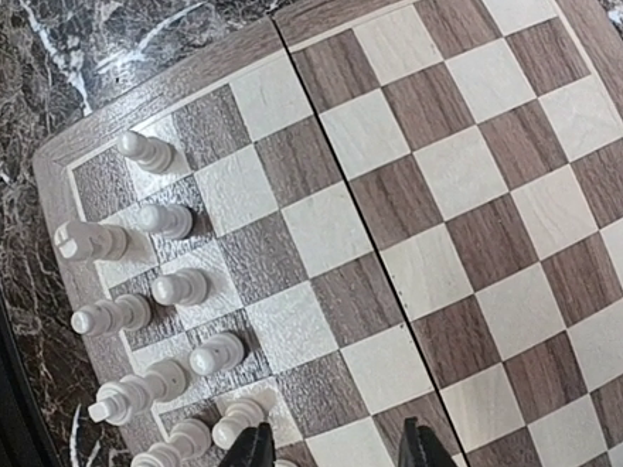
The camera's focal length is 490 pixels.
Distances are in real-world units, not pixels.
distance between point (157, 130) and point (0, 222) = 13 centimetres
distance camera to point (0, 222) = 25 centimetres
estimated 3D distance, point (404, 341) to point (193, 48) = 18 centimetres
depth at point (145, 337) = 21 centimetres
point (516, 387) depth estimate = 18 centimetres
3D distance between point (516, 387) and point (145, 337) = 16 centimetres
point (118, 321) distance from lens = 18 centimetres
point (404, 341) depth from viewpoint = 19 centimetres
